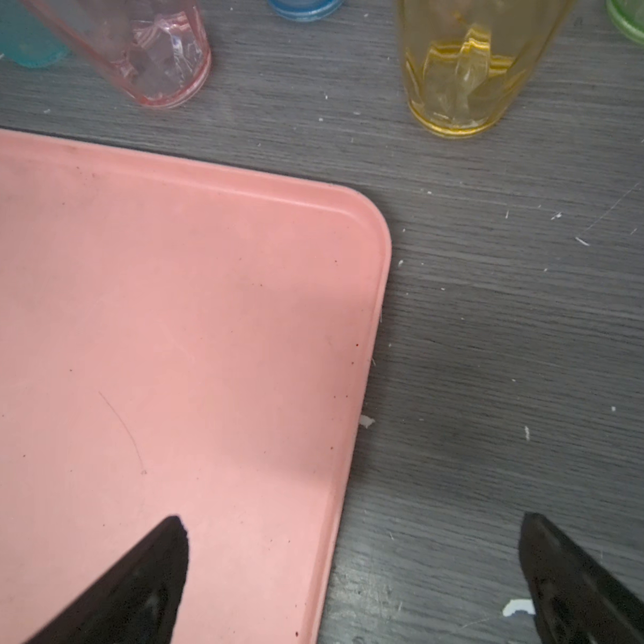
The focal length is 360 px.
Are both of these false from the camera's view: 'the short pink faceted tumbler located at (142, 41) is right of the gripper' and 'the gripper is left of the short pink faceted tumbler located at (142, 41)'?
yes
Rotating the image by a half turn, which half holds the salmon-pink tray located at (121, 316), right or left?
right
